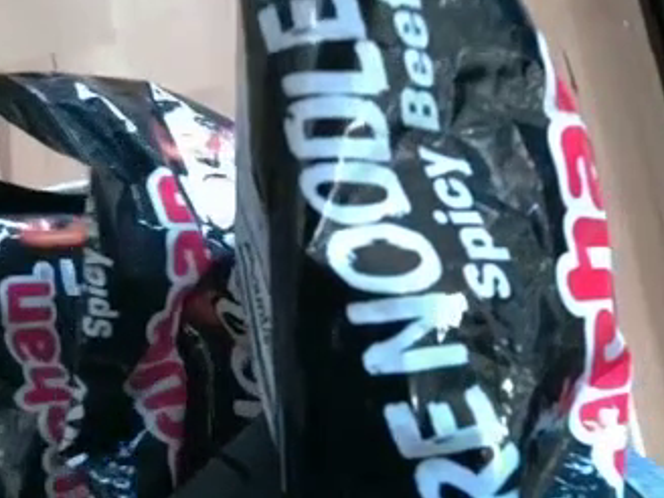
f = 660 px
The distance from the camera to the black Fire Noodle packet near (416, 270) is 66 millimetres.
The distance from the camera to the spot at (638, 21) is 234 millimetres.
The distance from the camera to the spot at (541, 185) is 74 millimetres.
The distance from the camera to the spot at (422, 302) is 66 millimetres.
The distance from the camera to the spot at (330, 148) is 67 millimetres.
